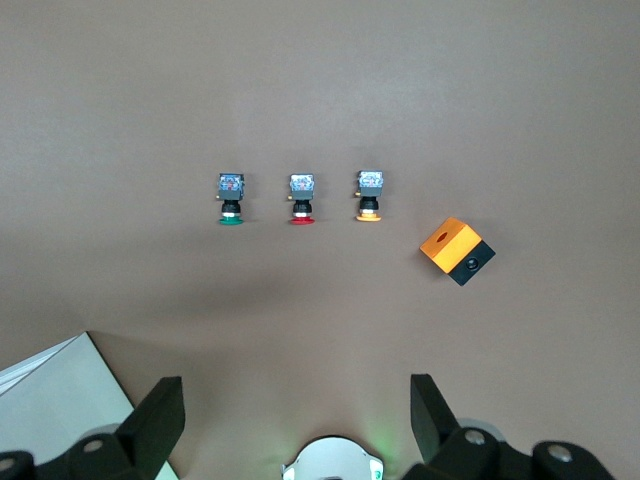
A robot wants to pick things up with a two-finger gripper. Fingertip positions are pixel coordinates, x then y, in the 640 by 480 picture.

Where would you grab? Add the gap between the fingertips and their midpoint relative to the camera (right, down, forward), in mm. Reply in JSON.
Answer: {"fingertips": [[436, 270], [476, 230]], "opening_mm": 86, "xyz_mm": [206, 14, 593]}

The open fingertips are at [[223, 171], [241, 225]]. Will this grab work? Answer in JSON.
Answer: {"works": true}

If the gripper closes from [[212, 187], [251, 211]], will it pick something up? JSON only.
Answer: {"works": true}

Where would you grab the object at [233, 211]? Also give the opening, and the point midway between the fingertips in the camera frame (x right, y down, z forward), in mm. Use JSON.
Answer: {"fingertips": [[215, 197], [250, 199]], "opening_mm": 54, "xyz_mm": [-140, -68, 608]}

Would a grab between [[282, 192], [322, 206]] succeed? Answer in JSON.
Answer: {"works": true}

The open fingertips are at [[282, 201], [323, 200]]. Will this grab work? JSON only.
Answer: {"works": true}

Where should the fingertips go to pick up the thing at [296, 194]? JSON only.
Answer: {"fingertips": [[286, 197], [319, 198]]}

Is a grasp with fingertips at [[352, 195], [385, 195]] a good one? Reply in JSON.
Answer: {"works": true}

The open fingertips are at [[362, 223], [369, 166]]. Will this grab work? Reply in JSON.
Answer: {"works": true}

